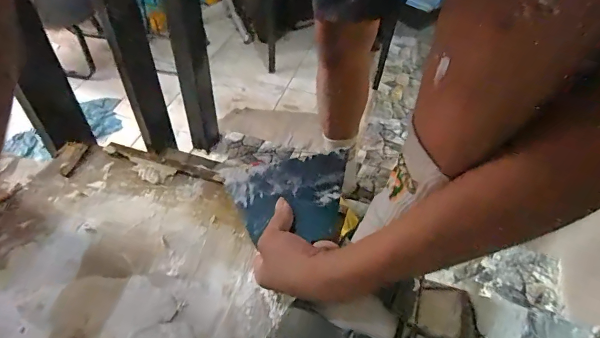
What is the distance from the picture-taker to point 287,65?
177.9 centimetres

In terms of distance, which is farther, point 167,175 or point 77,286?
point 167,175

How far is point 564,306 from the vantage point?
69.1cm

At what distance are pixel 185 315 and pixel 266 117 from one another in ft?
4.070

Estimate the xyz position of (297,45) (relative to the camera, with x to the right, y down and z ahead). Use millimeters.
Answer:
(-10, -570, 1793)

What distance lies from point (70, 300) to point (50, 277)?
40mm

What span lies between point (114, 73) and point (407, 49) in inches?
48.54

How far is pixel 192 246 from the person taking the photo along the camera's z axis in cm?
44.5

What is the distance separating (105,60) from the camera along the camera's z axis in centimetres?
166.0

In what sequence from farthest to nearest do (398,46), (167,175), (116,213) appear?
(398,46) > (167,175) > (116,213)

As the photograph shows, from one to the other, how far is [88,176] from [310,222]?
314mm

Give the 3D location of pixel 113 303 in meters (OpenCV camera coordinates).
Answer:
(-0.182, 0.132, 0.378)

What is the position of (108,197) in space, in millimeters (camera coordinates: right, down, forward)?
(-241, 36, 490)

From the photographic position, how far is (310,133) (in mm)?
1485

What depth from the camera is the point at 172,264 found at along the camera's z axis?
0.427 m

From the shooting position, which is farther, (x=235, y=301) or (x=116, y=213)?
(x=116, y=213)

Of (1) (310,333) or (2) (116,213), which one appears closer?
(1) (310,333)

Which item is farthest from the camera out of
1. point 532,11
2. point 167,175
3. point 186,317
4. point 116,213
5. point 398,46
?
point 398,46

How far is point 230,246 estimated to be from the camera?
0.450 meters

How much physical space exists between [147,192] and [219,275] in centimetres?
15.8

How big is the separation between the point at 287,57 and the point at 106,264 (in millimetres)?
1519

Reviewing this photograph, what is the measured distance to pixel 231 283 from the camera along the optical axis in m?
0.417

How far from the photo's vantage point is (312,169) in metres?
0.424
